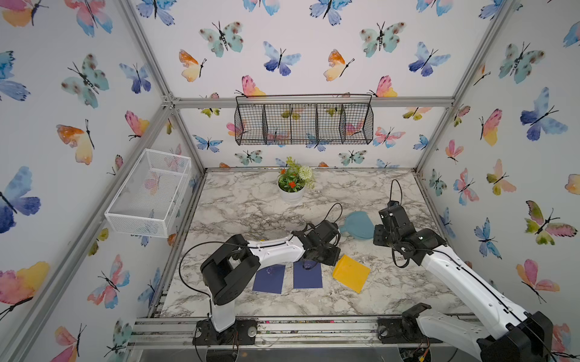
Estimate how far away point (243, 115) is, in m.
0.980
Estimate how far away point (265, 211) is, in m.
1.076
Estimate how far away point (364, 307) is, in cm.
80.9
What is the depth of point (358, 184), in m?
1.177
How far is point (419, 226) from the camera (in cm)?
101.8
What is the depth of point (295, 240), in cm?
63.2
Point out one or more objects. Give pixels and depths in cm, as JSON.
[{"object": "potted flower plant", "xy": [292, 180], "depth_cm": 97.3}, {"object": "aluminium base rail", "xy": [296, 330], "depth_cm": 76.7}]
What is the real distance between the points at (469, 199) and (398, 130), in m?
0.427
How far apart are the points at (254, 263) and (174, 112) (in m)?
0.827
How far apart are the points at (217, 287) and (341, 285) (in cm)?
52.9
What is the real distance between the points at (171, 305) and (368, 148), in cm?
109.5
